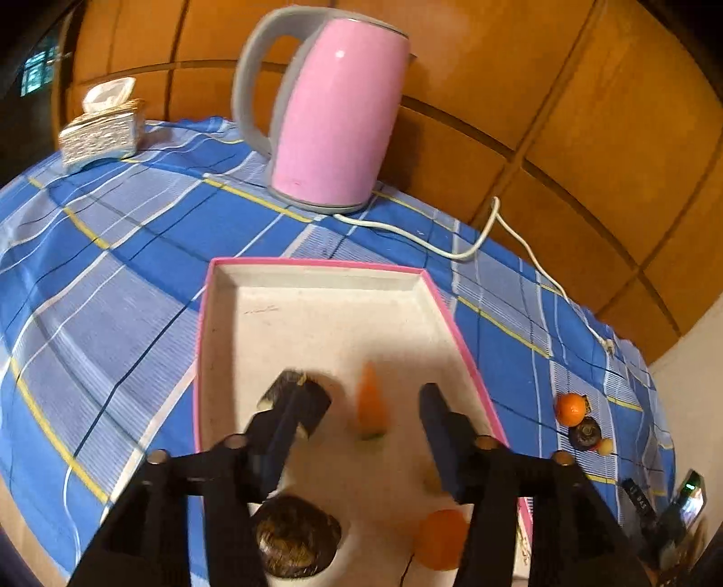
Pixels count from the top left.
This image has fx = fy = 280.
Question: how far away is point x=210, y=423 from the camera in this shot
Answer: 13 cm

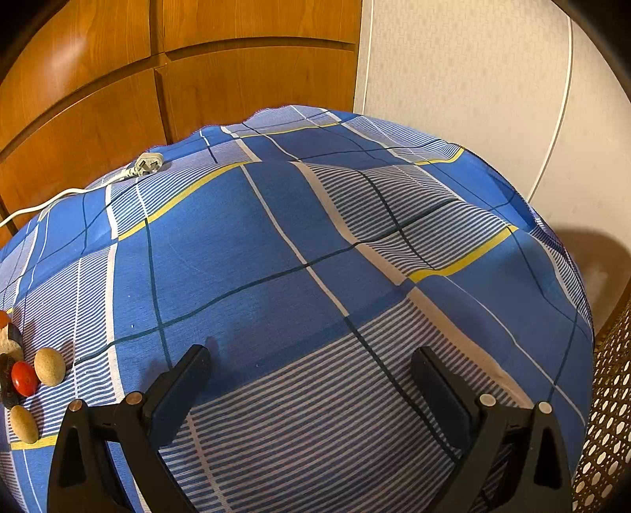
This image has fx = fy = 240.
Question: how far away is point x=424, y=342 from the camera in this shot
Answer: 11 cm

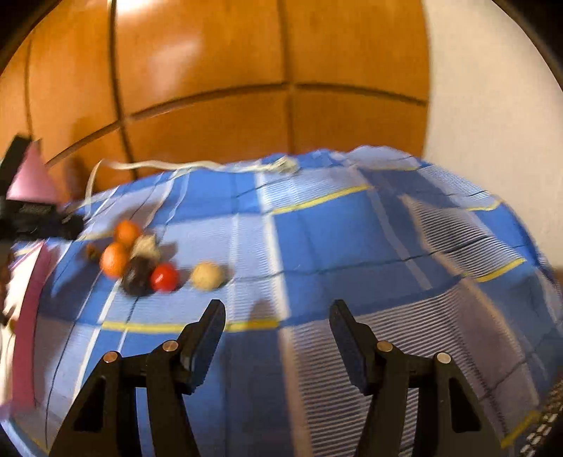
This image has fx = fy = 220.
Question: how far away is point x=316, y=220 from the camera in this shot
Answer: 25 cm

